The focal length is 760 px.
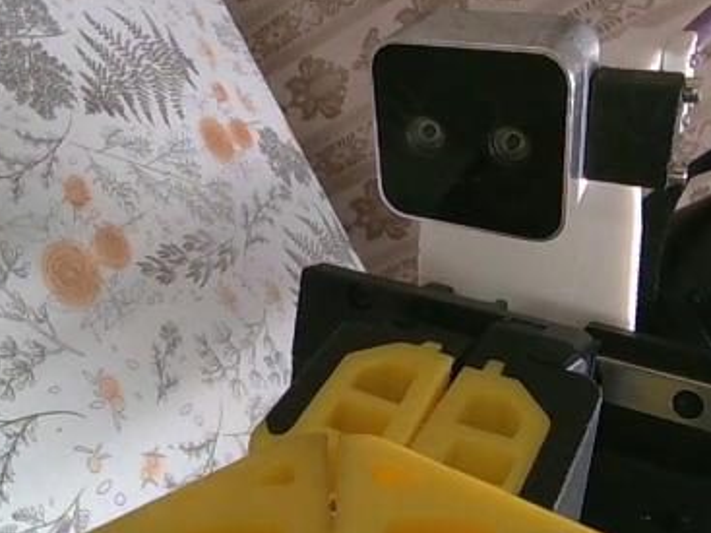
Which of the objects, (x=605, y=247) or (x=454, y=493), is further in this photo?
(x=605, y=247)

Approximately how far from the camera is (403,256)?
0.784 m

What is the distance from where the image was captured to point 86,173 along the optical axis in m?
0.451

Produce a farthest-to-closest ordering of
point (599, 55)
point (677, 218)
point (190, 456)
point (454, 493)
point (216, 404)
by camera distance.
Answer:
1. point (216, 404)
2. point (190, 456)
3. point (677, 218)
4. point (599, 55)
5. point (454, 493)

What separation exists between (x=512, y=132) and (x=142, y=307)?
1.130 ft

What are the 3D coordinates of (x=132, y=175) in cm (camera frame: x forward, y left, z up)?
(48.9, 14.7, 6.0)

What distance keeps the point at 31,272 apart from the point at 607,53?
0.328 m

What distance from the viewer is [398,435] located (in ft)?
0.435

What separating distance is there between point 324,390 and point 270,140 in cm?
55.4

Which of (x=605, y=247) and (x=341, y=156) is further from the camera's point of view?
(x=341, y=156)

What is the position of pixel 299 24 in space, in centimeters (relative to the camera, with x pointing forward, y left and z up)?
(74.7, 5.7, 24.6)

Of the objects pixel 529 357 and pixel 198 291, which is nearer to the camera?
pixel 529 357

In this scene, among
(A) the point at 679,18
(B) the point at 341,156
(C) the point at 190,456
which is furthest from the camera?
(B) the point at 341,156

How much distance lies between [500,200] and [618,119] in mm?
28

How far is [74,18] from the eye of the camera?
49.8 centimetres

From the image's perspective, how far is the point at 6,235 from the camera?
38.3 centimetres

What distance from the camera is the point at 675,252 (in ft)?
0.725

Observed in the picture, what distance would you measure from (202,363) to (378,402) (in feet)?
1.168

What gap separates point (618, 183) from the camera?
0.494 feet

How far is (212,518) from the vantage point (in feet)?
0.238

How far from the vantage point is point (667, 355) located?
162mm

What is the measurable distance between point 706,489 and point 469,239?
7.0 centimetres

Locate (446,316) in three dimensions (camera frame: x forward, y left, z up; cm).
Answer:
(17.0, -2.0, -1.1)
